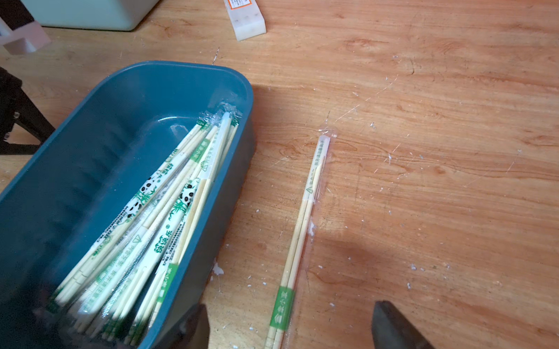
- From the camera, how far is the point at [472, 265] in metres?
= 0.181
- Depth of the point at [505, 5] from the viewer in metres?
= 0.345
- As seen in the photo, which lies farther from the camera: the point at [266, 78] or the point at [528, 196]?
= point at [266, 78]
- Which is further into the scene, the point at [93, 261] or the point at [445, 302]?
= point at [93, 261]
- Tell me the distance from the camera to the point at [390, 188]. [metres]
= 0.222
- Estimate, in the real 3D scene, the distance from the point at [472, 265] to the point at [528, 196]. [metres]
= 0.087
